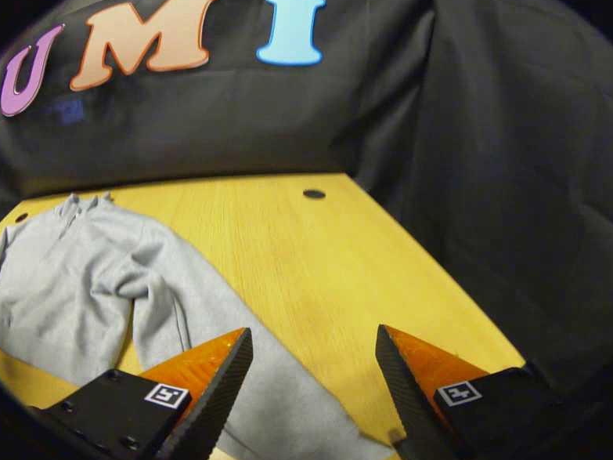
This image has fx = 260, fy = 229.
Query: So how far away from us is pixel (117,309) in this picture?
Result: 22.5 cm.
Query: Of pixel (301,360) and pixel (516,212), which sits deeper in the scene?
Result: Pixel (516,212).
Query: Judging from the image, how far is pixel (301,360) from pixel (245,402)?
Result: 8.4 cm.
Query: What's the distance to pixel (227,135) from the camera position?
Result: 57.0 cm.
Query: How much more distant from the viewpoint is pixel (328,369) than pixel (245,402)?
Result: 5.7 cm.
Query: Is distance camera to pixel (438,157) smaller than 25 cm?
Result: No.
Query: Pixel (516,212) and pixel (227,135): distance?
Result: 72.9 cm.
